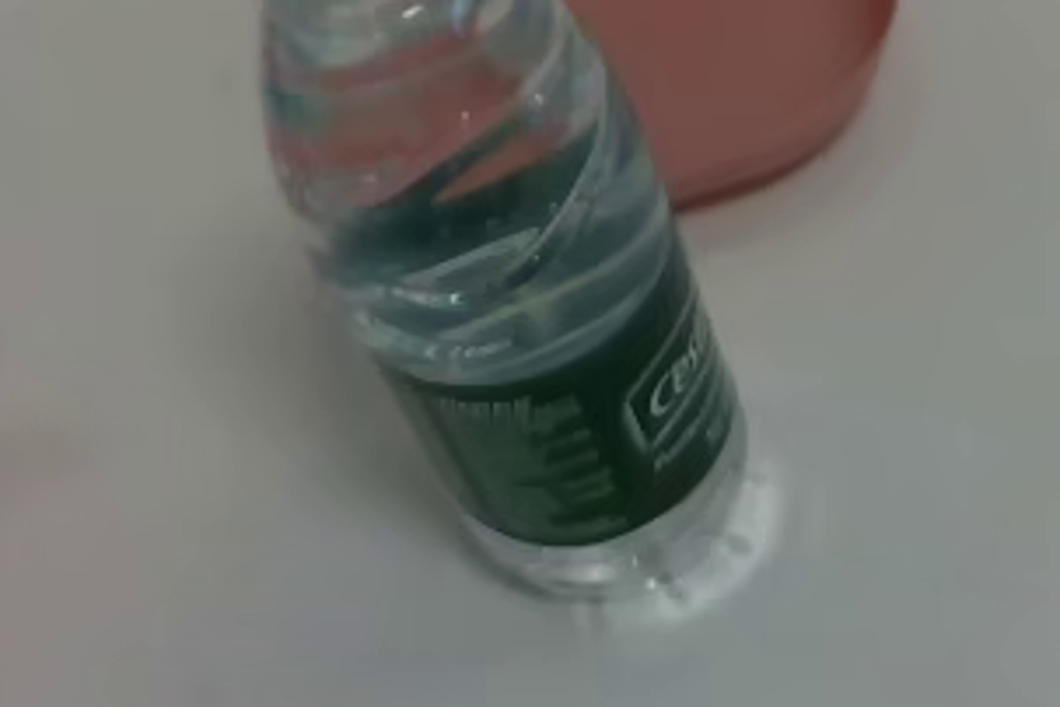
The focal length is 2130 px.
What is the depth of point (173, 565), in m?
0.40
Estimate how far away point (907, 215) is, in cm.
42.6
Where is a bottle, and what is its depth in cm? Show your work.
Pixel: (460, 155)
Edges: (312, 250), (629, 110)
Size in the image = sqrt((629 - 312)**2 + (250 - 110)**2) = 347 px
True size ~ 5.0 cm
Distance = focal length * true size / size in the image = 2130 * 5.0 / 347 = 30.7 cm
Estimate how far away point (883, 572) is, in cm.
37.4
